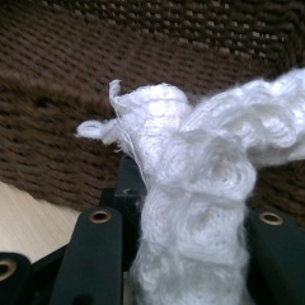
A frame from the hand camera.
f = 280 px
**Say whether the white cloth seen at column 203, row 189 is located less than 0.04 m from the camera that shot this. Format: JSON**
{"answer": false}

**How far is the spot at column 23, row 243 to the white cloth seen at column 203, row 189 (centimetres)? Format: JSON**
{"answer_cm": 17.7}

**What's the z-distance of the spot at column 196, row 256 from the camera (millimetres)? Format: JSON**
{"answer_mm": 62}

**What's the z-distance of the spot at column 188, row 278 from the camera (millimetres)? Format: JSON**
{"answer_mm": 61}

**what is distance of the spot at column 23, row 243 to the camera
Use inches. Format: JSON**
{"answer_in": 7.7}

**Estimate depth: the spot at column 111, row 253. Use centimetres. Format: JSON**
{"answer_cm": 5.9}

